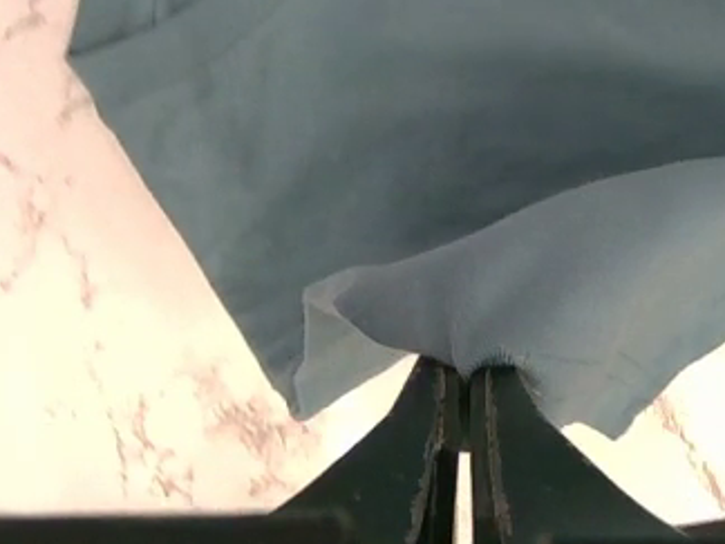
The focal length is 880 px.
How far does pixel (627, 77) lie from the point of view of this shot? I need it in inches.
about 12.5in
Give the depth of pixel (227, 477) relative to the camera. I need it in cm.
about 37.5cm
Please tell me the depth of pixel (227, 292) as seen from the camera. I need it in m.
about 0.353m
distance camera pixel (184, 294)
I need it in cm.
about 35.5cm
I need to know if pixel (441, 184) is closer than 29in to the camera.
yes
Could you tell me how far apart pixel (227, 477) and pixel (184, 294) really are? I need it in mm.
about 80mm
